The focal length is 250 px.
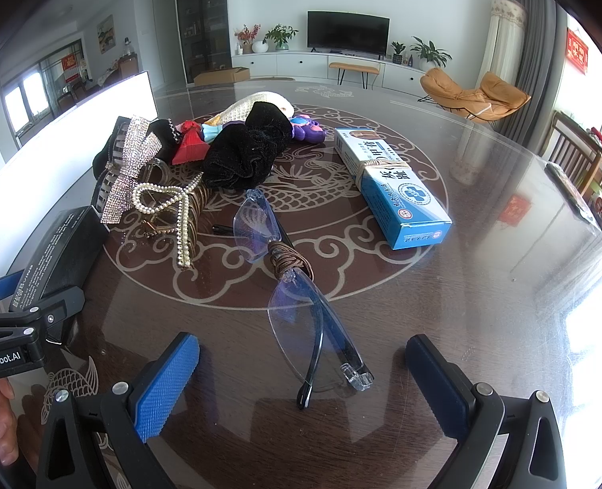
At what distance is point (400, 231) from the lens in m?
0.133

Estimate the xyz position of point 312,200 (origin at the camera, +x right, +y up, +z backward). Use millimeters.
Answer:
(9, 33, -180)

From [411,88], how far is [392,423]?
282.3 centimetres

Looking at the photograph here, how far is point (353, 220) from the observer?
166 millimetres

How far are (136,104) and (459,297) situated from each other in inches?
19.59

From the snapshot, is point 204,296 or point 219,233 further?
point 219,233

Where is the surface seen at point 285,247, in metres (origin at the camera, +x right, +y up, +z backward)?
(-0.007, -0.002, -0.114)

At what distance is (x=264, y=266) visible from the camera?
14.1cm

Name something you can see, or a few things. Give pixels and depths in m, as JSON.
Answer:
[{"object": "pearl hair clip", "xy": [169, 214], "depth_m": 0.173}, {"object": "blue carton", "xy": [396, 190], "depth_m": 0.151}, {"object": "table", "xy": [495, 290], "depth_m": 0.128}]

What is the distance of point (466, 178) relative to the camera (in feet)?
0.714

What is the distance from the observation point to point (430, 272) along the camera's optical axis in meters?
0.138

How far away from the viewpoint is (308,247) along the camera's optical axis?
15.0 cm

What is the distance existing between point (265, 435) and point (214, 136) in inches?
9.35

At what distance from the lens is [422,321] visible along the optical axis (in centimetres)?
11.7

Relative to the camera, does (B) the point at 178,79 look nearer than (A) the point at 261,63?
No

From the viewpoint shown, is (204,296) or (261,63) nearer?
(204,296)

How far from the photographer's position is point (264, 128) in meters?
0.190

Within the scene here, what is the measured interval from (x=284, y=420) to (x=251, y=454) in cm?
2.2
